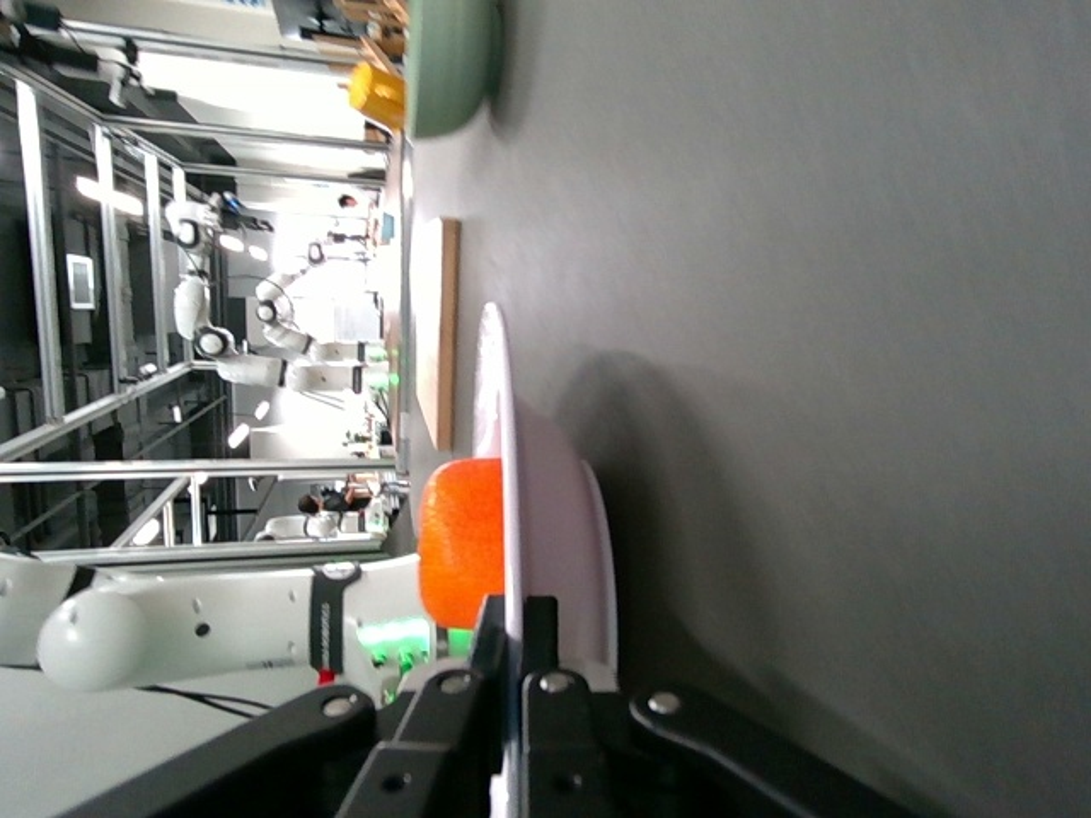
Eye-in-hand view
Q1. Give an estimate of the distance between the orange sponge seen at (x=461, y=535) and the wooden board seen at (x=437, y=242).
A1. 54.2 centimeters

